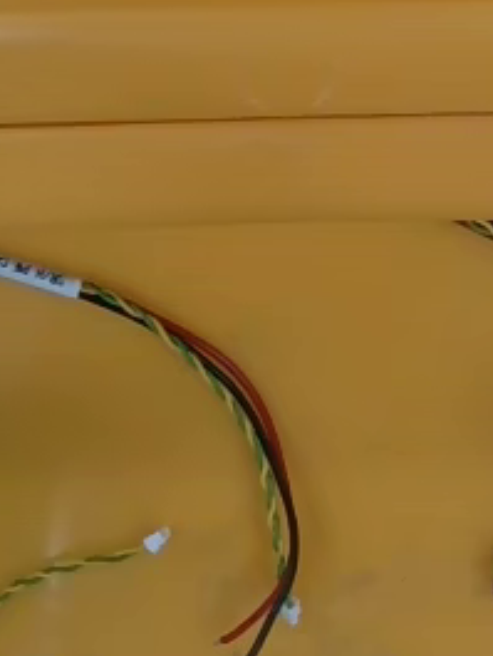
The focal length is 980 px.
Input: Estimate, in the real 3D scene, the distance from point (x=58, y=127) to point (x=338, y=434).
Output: approx 11.4 centimeters
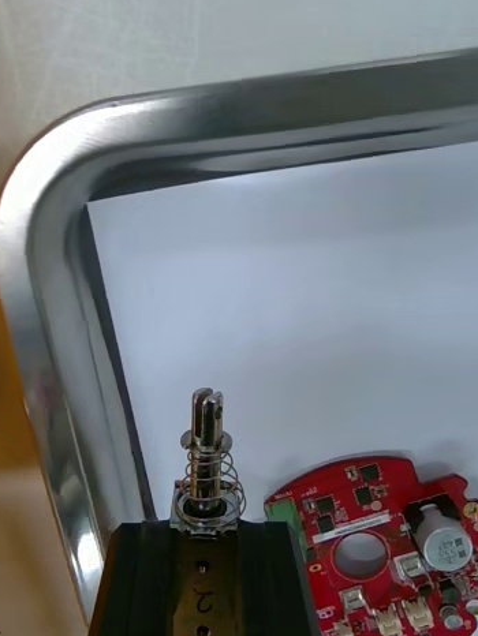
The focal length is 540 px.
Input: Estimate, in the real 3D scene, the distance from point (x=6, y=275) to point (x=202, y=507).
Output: approx 7.5 centimeters
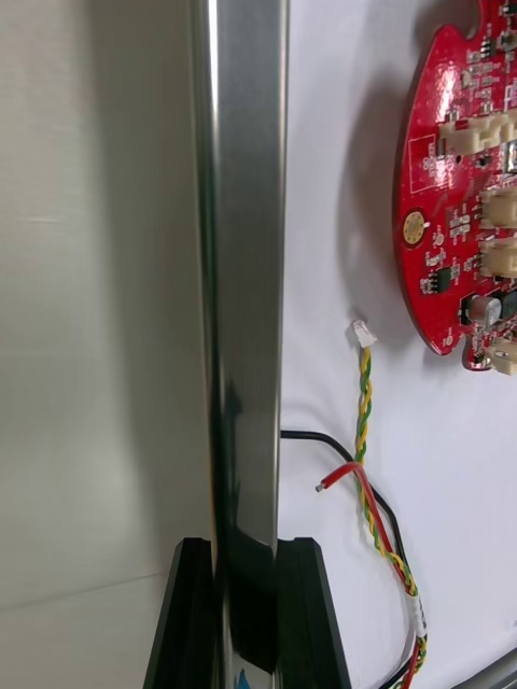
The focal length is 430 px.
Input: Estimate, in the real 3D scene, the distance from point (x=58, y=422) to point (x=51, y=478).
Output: approx 1.6 centimeters
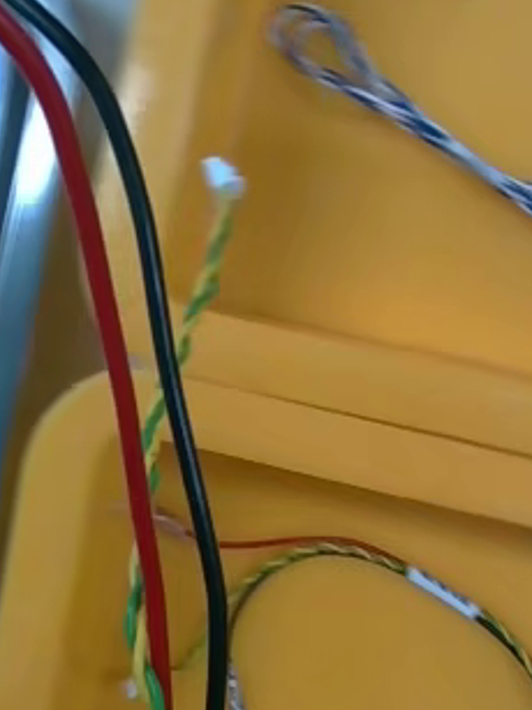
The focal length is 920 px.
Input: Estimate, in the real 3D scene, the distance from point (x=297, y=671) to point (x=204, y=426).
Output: approx 10.4 centimeters
